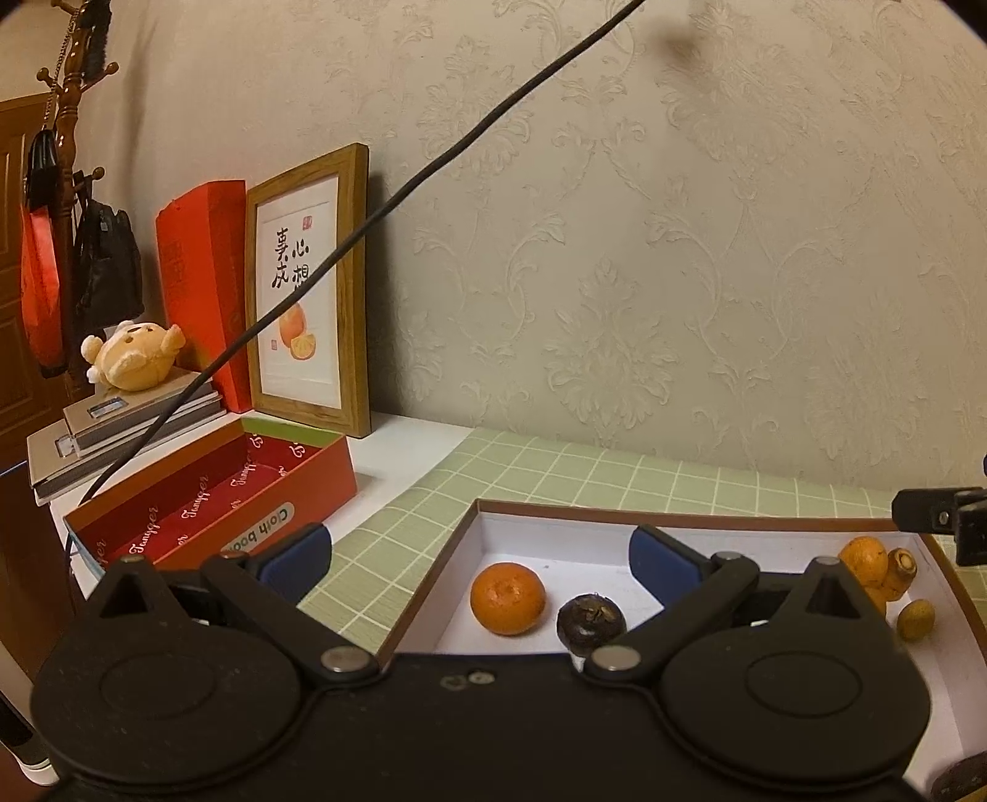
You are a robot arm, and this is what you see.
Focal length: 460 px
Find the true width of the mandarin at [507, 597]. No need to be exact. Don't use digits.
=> Four centimetres.
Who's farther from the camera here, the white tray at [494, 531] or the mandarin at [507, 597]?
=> The white tray.
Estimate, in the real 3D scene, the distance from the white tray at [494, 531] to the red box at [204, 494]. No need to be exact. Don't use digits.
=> Thirty-three centimetres.
